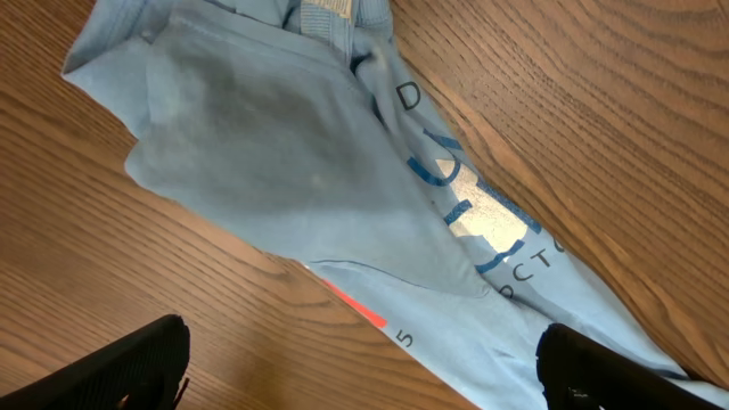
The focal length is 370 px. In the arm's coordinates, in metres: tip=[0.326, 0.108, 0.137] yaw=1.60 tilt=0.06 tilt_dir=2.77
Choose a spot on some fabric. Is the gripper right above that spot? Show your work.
Fabric: pixel (267, 98)
Going straight down, the gripper lands at: (359, 175)
Offset right in the image ≈ -0.051 m
Offset up in the image ≈ 0.044 m
Image right, in the arm's axes = (cos(yaw), sin(yaw)) = (cos(1.60), sin(1.60)) = (-0.029, 1.000)
Image up, in the arm's axes = (-sin(yaw), cos(yaw)) = (-1.000, -0.029)
Move = offset right * image right + offset up * image up = -0.051 * (-0.029, 1.000) + 0.044 * (-1.000, -0.029) = (-0.043, -0.052) m
Goal = tip + move = (0.326, 0.108) + (-0.043, -0.052) = (0.283, 0.056) m
Distance to move = sqrt((-0.043)^2 + (-0.052)^2) = 0.067 m
Lined up (within 0.02 m)? 0.067 >= 0.02, so no
